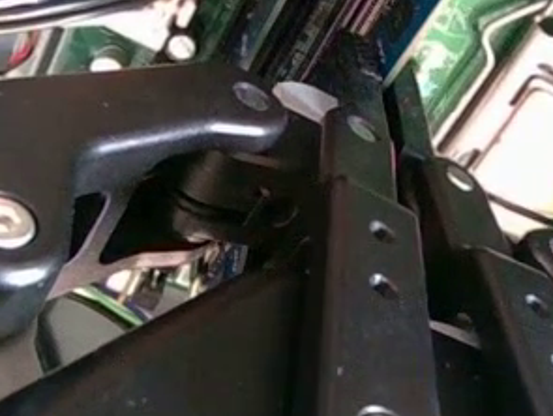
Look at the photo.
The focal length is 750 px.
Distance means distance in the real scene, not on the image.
A straight line from the spot at pixel <227, 122> to the spot at pixel <467, 201> would be 43 mm long.
From where the picture was taken, the spot at pixel <259, 409> is about 75 mm away.
The straight-line distance between the spot at pixel <85, 407> and the spot at pixel <259, 409> is 17 mm.
